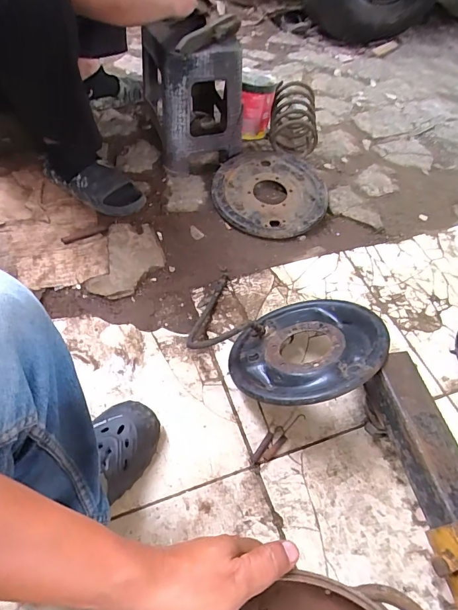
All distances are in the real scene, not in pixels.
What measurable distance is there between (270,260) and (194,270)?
0.592 feet

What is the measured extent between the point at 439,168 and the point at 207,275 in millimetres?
836

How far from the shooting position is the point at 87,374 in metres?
0.731

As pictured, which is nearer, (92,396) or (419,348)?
(92,396)

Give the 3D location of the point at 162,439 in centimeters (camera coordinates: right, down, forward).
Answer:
(-11.2, 22.8, 66.7)

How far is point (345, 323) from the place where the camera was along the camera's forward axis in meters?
0.729

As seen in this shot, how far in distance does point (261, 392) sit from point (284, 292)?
31.8 centimetres

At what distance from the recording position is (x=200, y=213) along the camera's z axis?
1016mm

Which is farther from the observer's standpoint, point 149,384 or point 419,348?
point 419,348

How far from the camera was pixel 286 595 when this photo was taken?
29.7 cm

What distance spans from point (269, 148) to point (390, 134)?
0.420 metres

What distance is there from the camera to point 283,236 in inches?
38.14

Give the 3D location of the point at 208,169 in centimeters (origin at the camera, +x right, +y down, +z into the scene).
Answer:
(-5.6, -37.7, 110.0)

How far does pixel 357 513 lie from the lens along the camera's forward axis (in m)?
0.623

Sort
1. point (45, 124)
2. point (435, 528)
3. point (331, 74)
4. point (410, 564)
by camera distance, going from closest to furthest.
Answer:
point (435, 528) → point (410, 564) → point (45, 124) → point (331, 74)

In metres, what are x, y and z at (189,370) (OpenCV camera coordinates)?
(-0.075, 0.126, 0.752)

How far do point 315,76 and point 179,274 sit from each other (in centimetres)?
106.4

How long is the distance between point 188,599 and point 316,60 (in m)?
1.809

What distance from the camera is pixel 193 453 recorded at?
661 mm

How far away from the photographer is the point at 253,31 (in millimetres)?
1653

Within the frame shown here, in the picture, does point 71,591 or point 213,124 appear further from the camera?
point 213,124

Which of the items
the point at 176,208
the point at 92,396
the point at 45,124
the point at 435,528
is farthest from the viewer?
the point at 176,208

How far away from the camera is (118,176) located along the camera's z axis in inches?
38.25
